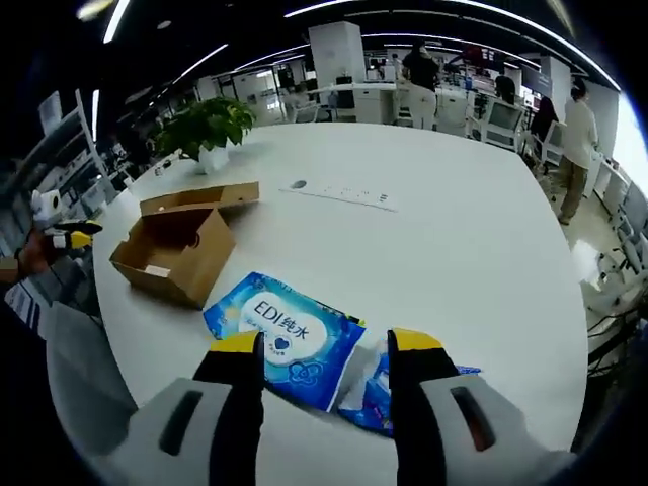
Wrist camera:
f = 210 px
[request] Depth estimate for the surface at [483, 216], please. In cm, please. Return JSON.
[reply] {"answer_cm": 35.4}
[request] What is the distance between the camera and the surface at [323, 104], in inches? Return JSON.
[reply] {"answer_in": 153.2}
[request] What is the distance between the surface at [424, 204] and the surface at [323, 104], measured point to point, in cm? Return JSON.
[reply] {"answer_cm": 446.6}
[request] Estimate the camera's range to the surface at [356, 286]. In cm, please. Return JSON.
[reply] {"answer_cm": 29.8}
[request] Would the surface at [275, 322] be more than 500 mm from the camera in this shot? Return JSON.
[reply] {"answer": false}
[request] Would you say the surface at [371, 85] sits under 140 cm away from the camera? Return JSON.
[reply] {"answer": false}
